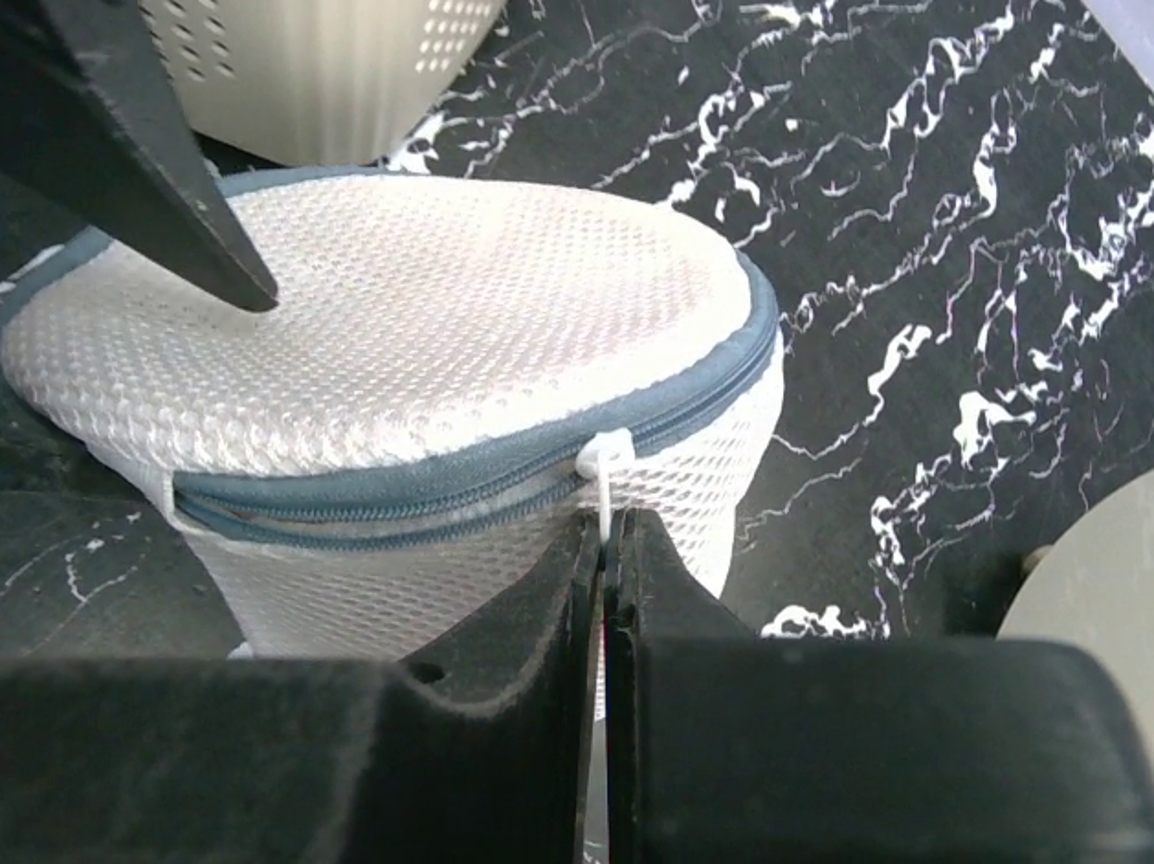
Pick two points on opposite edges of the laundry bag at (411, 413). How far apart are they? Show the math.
Real size ~ 13.0 cm
Opposite edges: (43, 413), (776, 413)
Size in pixels = 776 - 43 = 733 px
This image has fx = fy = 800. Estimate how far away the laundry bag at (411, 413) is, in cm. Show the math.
Depth = focal length * real size / size in pixels = 800 * 13.0 / 733 = 14.2 cm
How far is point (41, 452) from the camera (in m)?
0.123
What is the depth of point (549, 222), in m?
0.215
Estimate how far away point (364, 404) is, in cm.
12.7
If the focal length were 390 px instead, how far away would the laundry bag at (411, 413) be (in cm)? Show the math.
Depth = focal length * real size / size in pixels = 390 * 13.0 / 733 = 6.9 cm
